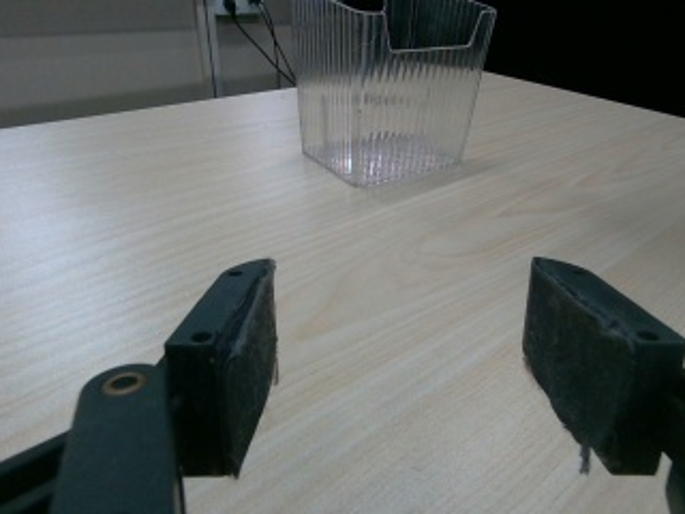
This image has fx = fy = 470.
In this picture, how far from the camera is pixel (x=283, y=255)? 23.7 cm
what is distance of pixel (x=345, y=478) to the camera 13.8 cm
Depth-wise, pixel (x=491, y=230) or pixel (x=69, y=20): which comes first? pixel (x=491, y=230)
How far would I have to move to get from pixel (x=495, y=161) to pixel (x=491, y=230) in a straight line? 11.2 cm
